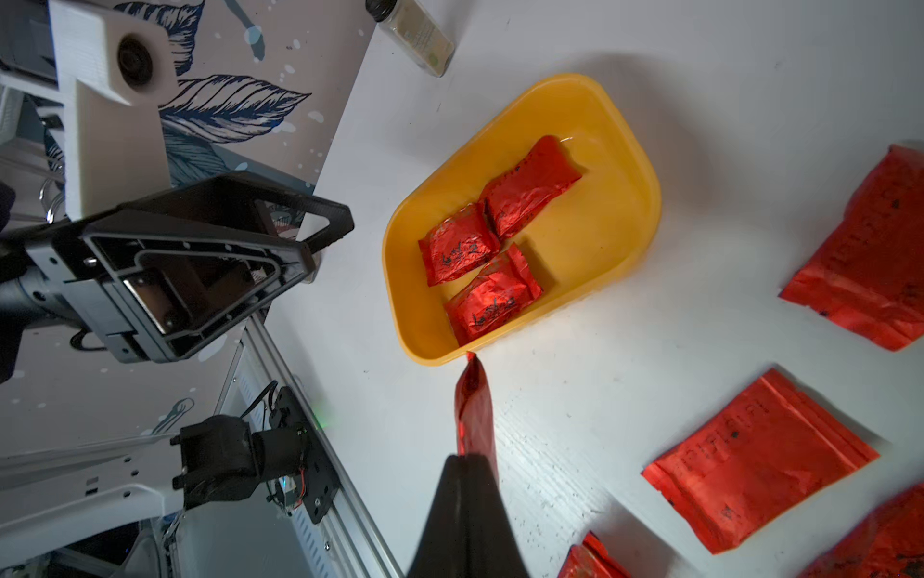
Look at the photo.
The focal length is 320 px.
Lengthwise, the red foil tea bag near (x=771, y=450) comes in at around 4.0 inches.
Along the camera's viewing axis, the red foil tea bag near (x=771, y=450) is 7.5 inches out.
